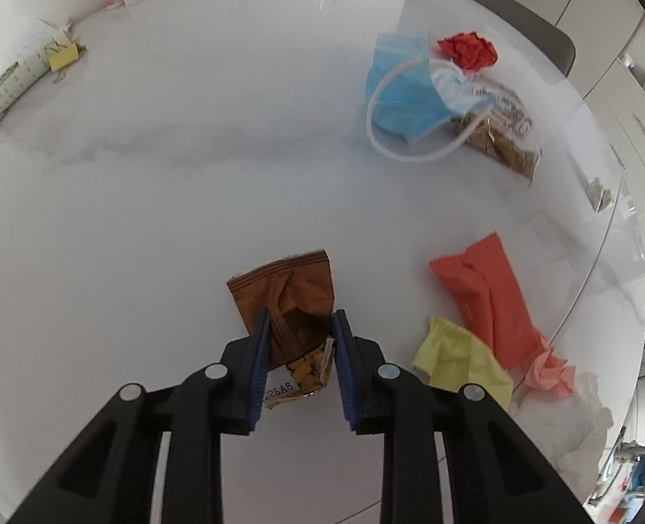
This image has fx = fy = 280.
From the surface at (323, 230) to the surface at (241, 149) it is 3 in.
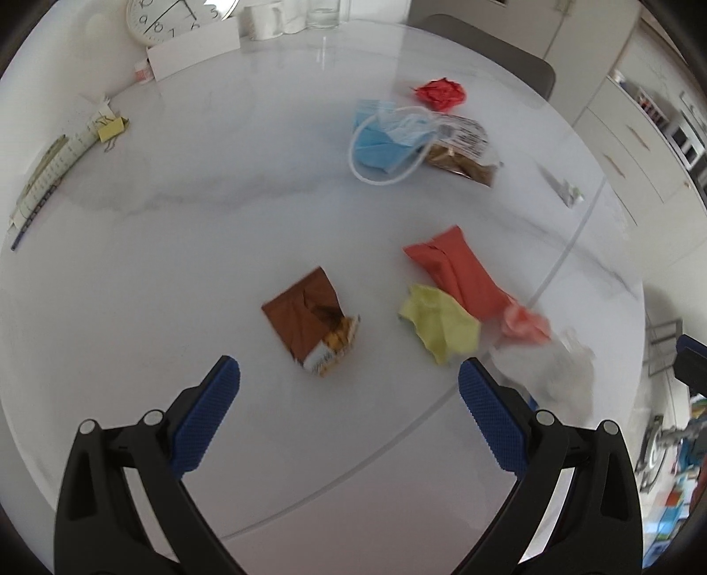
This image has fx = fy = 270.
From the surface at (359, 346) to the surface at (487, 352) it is 4 in.
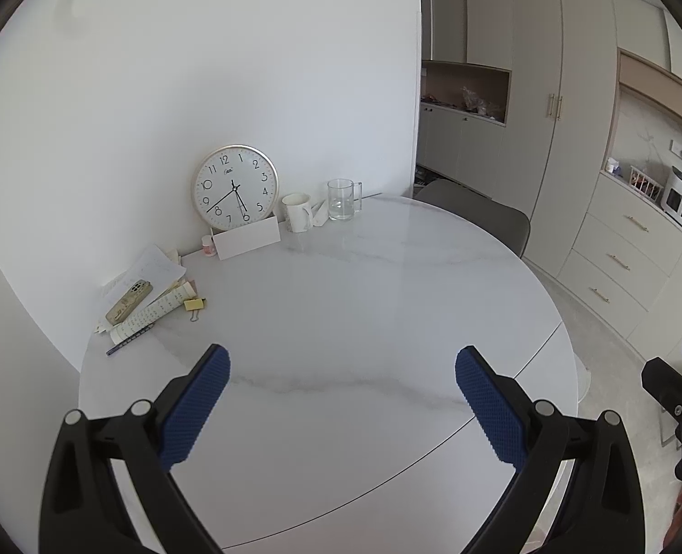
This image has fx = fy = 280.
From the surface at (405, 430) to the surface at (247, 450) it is 10 in.
